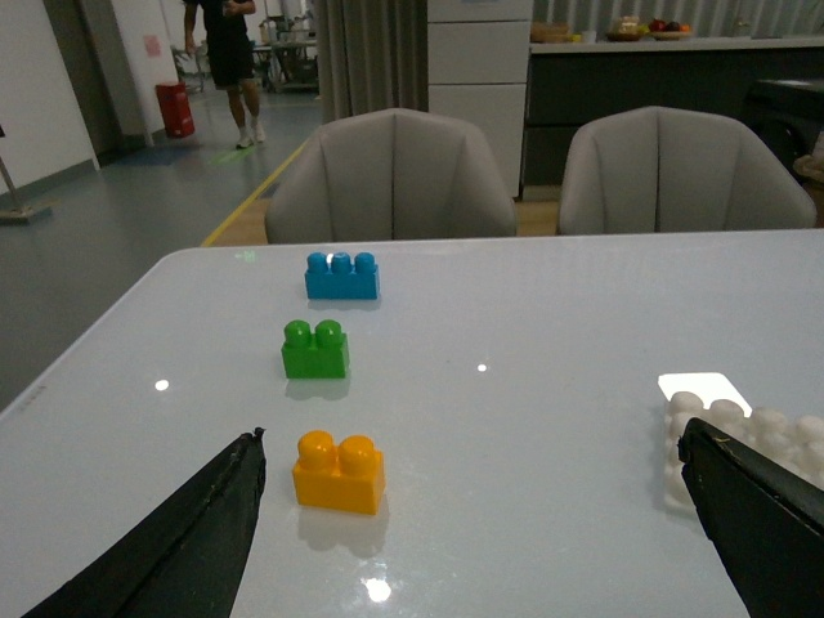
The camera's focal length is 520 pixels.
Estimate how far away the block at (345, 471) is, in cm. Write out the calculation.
Real size ≈ 6.8 cm
Edges: (296, 465), (384, 477)
Size in the image = sqrt((384 - 296)^2 + (477 - 465)^2) = 89 px
Depth = focal length * real size / size in the image = 520 * 6.8 / 89 = 39.7 cm
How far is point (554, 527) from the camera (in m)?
0.386
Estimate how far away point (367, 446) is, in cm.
38.3
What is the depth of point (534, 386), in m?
0.535
